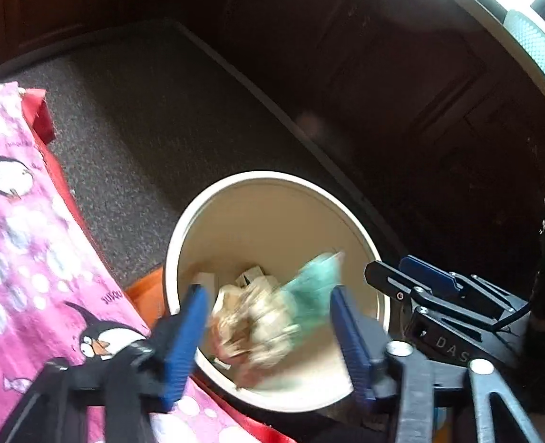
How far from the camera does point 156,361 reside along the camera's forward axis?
0.230ft

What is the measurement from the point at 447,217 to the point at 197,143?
2.726 feet

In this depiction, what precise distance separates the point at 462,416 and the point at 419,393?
18 millimetres

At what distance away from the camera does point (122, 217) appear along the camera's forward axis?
0.694 metres

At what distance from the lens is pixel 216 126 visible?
0.955 metres

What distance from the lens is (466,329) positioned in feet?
0.395

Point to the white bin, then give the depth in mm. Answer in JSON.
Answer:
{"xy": [176, 245], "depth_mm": 251}

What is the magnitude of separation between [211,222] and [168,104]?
2.545ft

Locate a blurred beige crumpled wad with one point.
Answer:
(257, 326)

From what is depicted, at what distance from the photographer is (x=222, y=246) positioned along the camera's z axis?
42.1cm

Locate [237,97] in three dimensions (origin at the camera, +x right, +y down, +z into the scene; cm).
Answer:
(-13.6, -48.1, 106.0)

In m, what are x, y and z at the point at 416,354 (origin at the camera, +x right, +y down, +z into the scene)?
(0.041, 0.038, 0.070)

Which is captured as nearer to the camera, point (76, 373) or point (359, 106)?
point (76, 373)

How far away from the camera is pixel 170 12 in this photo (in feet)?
3.497

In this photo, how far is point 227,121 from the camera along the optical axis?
982 mm

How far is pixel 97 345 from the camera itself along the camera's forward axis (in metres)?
0.124

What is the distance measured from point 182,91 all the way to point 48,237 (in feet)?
3.245

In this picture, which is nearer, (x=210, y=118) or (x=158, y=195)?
(x=158, y=195)

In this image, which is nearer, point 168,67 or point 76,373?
point 76,373
